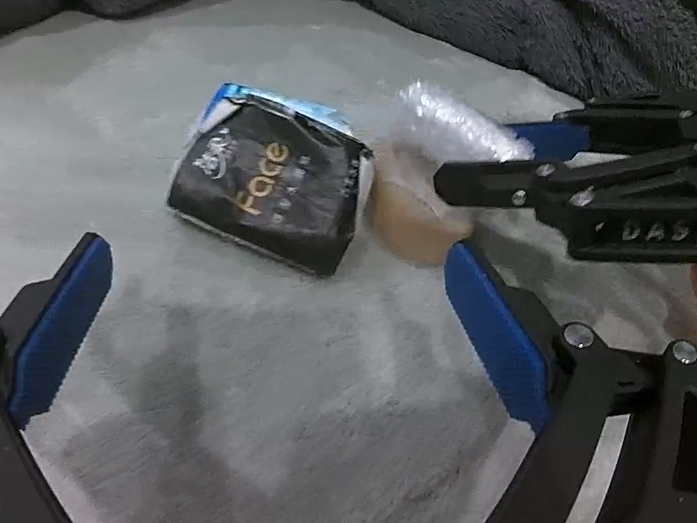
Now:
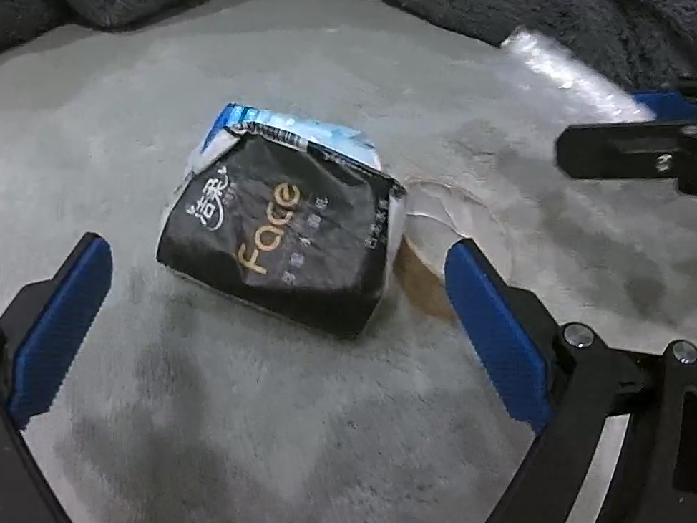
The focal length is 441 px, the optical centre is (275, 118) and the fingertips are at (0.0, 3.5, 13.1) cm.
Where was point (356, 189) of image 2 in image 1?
[334, 150]
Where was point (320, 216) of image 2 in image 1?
[304, 169]
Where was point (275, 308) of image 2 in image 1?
[265, 245]
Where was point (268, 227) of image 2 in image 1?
[261, 177]
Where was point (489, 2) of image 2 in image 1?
[456, 8]
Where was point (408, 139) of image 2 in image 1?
[381, 123]
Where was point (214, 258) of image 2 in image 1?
[216, 202]
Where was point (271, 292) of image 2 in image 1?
[263, 231]
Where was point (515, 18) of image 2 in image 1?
[479, 23]
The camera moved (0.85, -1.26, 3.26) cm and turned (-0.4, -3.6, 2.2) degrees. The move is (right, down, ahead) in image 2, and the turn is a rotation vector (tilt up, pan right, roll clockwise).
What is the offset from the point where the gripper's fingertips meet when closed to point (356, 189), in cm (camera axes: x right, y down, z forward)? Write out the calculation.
Same point in image 1: (334, 150)
Lens distortion: small
With the camera's turn undone = (334, 150) rotated by (0.4, 3.6, -2.2) degrees = (364, 144)
Shift in y = 144 - 189 = -45 px
Pixels from centre = 144 - 118 = 26 px
Depth = (focal length * move down - pixels from centre * move ahead) / shift = (441 * (-1.26) - 26 * 3.26) / (-45) = (-555.66 - 84.76) / (-45) = -640.42 / (-45) = 14.2 cm
Right of the camera = (x - centre x) * depth / focal length = (356 - 275) * 14.2 / 441 = 2.6 cm
Down from the camera = (y - centre y) * depth / focal length = (189 - 118) * 14.2 / 441 = 2.3 cm
Offset = (right, down, depth) - fingertips = (2.6, 2.3, 14.2) - (0.0, 3.5, 13.1) = (2.6, -1.2, 1.1) cm
Between the fingers? maybe
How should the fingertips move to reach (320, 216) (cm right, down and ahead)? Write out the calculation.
Same point in image 1: (304, 169)
Lens distortion: small
With the camera's turn undone = (304, 169) rotated by (0.4, 3.6, -2.2) degrees = (334, 165)
Shift in y = 165 - 216 = -51 px
Pixels from centre = 165 - 118 = 47 px
Depth = (focal length * move down - pixels from centre * move ahead) / shift = (441 * (-1.26) - 47 * 3.26) / (-51) = (-555.66 - 153.22) / (-51) = -708.88 / (-51) = 13.9 cm
Right of the camera = (x - centre x) * depth / focal length = (320 - 275) * 13.9 / 441 = 1.4 cm
Down from the camera = (y - centre y) * depth / focal length = (216 - 118) * 13.9 / 441 = 3.1 cm
Offset = (right, down, depth) - fingertips = (1.4, 3.1, 13.9) - (0.0, 3.5, 13.1) = (1.4, -0.4, 0.8) cm
Between the fingers? maybe
